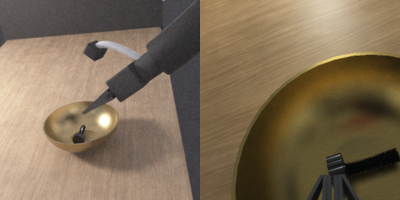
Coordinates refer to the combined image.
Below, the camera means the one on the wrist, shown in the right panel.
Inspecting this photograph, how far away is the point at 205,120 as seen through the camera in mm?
287

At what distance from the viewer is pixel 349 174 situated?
0.19 metres

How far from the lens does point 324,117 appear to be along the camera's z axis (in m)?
0.22

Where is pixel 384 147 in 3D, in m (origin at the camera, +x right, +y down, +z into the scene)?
(0.073, 0.041, 0.204)

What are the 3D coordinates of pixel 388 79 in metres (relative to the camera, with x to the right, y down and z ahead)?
(0.075, -0.017, 0.200)

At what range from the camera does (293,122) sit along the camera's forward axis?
0.22 meters

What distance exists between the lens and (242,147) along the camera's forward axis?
0.19 m

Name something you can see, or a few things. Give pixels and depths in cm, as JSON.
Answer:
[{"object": "bolt", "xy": [359, 166], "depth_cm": 18.6}]

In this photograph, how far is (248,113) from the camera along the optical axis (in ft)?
0.90

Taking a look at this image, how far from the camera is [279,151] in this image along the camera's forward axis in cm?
20.9

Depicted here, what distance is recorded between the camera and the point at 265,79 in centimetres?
29.0
